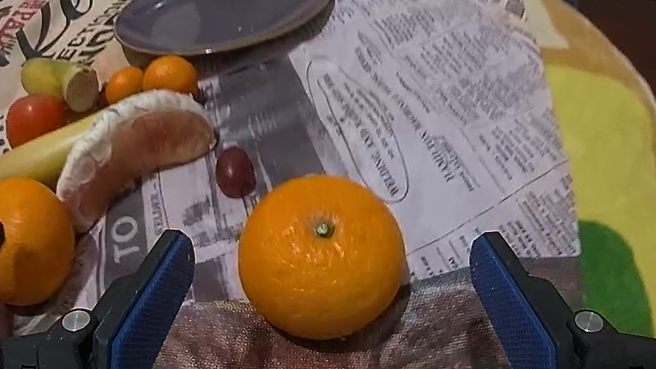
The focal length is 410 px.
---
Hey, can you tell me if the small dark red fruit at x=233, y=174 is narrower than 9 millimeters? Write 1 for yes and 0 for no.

0

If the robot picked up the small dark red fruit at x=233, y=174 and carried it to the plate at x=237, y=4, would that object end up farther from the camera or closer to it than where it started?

farther

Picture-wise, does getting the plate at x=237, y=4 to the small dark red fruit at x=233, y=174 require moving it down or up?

down

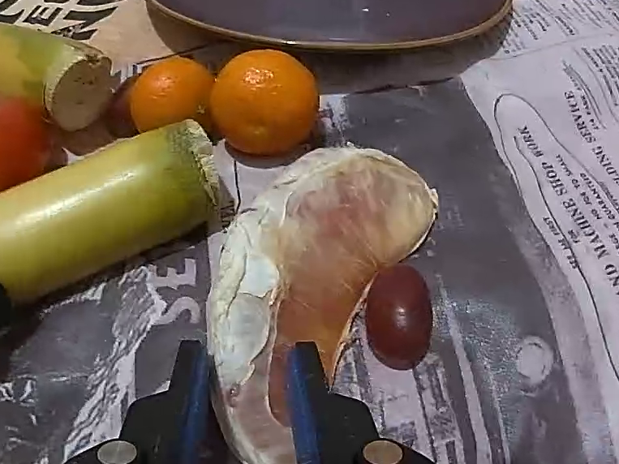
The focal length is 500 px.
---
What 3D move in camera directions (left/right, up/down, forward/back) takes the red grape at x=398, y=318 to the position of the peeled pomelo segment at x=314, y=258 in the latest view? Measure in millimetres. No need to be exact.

left 25 millimeters, up 17 millimeters and back 7 millimeters

